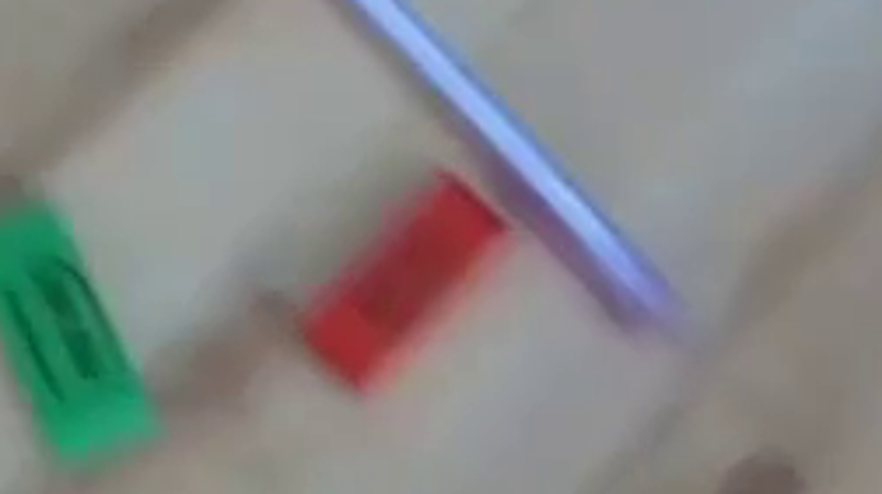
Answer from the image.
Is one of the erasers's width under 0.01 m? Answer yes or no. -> no
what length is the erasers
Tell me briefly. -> I'd guess 0.049 m.
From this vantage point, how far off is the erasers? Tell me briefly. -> I'd estimate 0.238 m.
